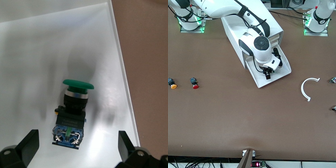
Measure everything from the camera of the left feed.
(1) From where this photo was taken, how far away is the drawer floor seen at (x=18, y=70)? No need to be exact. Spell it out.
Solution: Two hundred millimetres.
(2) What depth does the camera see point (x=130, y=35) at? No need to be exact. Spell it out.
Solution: Two hundred fifty-seven millimetres.
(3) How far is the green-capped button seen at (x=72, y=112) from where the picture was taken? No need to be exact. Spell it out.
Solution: One hundred seventy millimetres.
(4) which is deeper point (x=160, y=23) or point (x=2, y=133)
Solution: Point (x=160, y=23).
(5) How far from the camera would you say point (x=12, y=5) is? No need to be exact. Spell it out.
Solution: One hundred seventy-five millimetres.
